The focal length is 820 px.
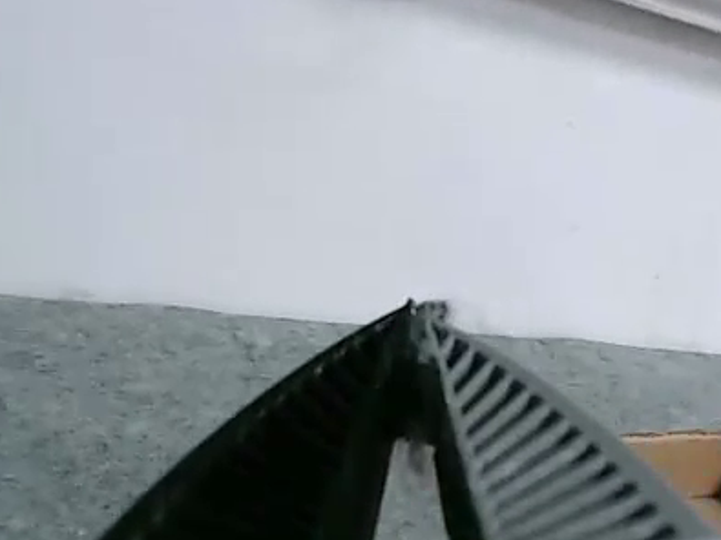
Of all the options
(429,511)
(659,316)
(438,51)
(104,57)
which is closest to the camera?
(429,511)

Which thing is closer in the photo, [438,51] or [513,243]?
[438,51]

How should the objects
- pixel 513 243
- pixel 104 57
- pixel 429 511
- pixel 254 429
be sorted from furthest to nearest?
pixel 513 243 → pixel 104 57 → pixel 429 511 → pixel 254 429

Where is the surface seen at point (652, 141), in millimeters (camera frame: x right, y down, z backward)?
(198, -87, -539)

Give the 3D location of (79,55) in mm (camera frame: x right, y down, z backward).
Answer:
(-137, -105, -413)

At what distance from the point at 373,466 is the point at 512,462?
0.069ft

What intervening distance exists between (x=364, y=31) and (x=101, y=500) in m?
0.267

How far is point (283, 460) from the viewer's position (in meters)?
0.103

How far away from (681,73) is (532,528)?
500 mm

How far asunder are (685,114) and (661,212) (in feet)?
0.237

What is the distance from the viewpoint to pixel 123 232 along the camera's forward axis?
0.459 meters

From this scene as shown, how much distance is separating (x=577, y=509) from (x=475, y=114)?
421 mm

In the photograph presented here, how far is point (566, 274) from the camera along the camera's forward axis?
1.855ft

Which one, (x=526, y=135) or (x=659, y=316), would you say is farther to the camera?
(x=659, y=316)

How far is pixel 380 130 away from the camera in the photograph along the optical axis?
0.477m

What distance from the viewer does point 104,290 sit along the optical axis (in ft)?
1.544

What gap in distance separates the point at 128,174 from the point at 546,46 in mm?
252

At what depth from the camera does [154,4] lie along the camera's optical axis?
41.2 centimetres

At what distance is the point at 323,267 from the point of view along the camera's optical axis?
505 mm

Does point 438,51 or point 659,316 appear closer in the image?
point 438,51

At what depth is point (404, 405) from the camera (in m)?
0.124

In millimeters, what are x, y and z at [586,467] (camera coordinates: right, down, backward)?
(26, 23, -95)

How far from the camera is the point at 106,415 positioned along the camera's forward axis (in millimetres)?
376
